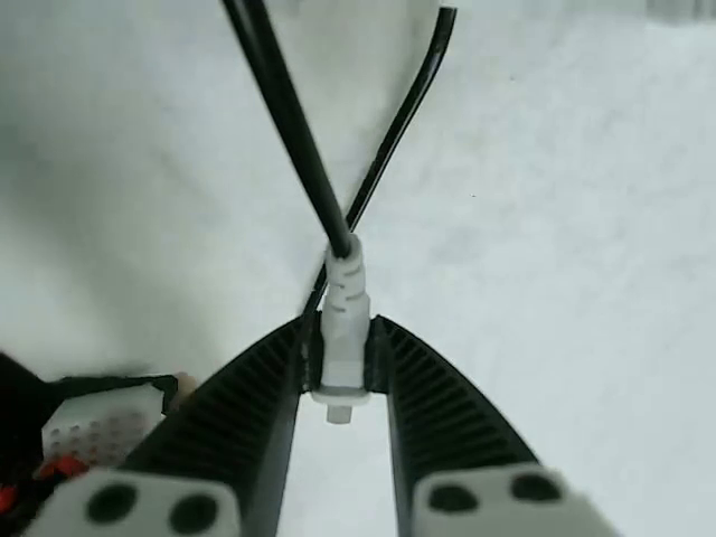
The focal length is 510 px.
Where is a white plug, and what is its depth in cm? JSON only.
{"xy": [347, 308], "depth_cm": 12.4}
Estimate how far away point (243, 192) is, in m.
0.192
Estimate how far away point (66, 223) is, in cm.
20.0
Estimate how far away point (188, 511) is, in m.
0.072
